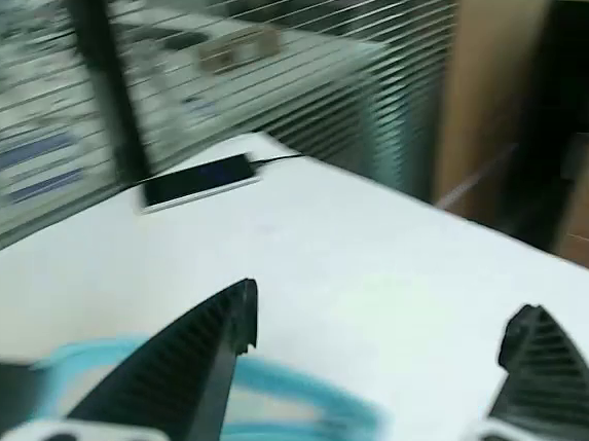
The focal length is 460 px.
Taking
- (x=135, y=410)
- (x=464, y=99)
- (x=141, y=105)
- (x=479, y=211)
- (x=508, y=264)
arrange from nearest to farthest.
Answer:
(x=135, y=410) → (x=508, y=264) → (x=141, y=105) → (x=464, y=99) → (x=479, y=211)

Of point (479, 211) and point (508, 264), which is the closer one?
point (508, 264)

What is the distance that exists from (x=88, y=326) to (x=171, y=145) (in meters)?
0.364

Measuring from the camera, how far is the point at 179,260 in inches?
20.60

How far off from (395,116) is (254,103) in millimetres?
407

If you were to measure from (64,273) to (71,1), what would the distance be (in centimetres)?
33.5

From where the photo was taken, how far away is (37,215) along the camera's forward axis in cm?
65.3

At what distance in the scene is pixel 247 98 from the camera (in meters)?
0.805

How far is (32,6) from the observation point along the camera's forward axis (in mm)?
556

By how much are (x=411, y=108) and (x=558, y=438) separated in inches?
43.33

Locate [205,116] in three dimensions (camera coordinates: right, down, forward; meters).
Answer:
(-0.148, -0.171, 0.765)

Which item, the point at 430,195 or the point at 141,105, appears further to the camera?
the point at 430,195

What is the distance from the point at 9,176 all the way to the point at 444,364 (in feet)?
1.902

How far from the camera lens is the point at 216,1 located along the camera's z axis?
2.298ft

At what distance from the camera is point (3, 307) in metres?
0.489

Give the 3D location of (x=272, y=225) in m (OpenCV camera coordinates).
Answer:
(-0.026, 0.006, 0.560)

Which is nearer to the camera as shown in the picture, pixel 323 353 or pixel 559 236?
pixel 323 353

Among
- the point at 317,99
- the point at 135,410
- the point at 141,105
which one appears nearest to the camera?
the point at 135,410

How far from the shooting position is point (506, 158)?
150.9 centimetres

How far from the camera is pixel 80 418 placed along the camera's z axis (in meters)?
0.079

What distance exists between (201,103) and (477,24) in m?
0.703

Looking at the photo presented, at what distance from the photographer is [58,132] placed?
0.632 metres

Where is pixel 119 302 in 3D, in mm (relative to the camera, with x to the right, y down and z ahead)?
(-181, 85, 478)
